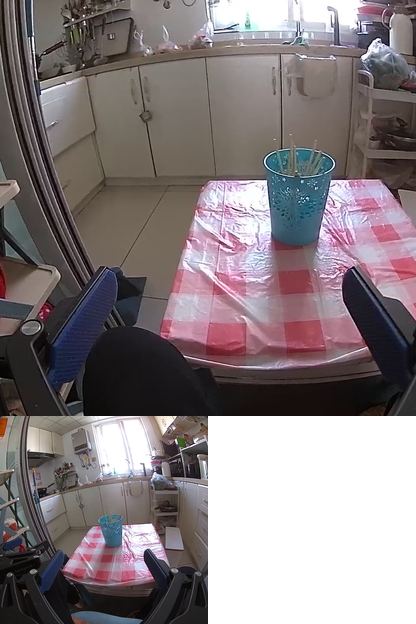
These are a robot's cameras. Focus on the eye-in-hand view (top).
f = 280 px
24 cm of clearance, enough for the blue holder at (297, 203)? Yep.
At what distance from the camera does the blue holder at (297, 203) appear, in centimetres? 47.3 cm.
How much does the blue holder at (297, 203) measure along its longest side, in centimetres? 19.7 cm.
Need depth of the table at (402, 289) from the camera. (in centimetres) 38.6 cm.
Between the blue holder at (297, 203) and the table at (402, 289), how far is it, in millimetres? 244 mm.
